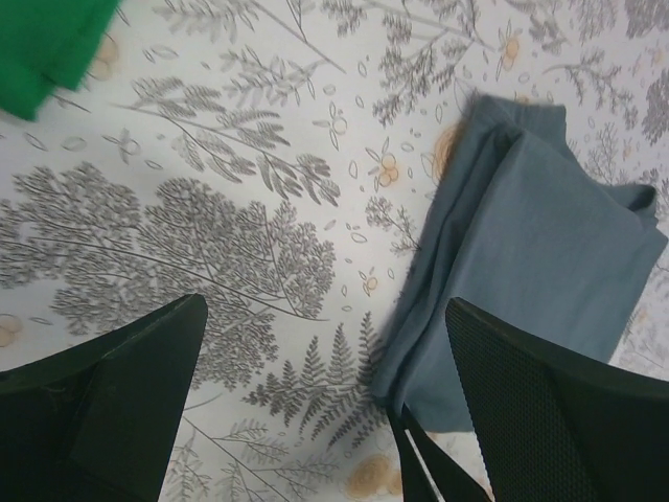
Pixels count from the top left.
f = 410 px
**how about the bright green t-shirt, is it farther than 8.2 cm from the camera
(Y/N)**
Y

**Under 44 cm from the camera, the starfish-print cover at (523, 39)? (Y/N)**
not in this picture

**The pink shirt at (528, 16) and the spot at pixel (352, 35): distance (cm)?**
not in view

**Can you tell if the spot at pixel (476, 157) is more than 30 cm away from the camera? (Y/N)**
N

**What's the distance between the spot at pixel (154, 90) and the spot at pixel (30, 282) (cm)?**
9.2 cm

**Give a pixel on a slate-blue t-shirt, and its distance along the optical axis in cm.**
(533, 251), 26.7 cm

